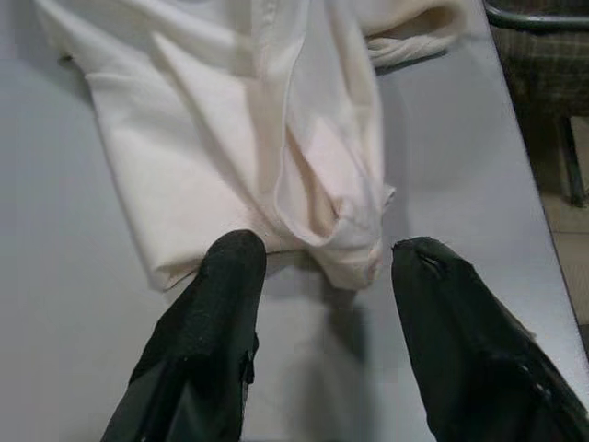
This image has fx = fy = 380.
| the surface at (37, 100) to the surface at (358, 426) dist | 213 millimetres |
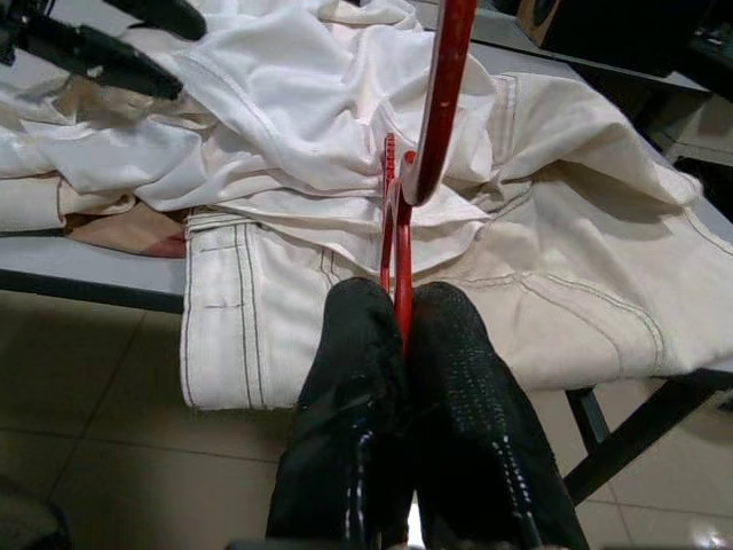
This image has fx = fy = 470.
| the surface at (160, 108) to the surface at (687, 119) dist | 1054 millimetres |
